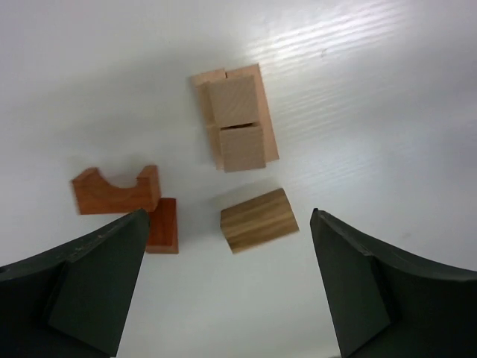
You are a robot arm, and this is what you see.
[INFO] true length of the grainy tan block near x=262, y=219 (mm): 58
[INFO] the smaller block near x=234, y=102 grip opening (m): 0.029
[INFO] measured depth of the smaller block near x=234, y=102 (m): 0.189
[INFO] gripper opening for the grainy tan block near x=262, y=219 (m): 0.038
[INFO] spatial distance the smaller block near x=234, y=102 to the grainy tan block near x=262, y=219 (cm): 9.7
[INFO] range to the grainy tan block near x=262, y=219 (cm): 23.6
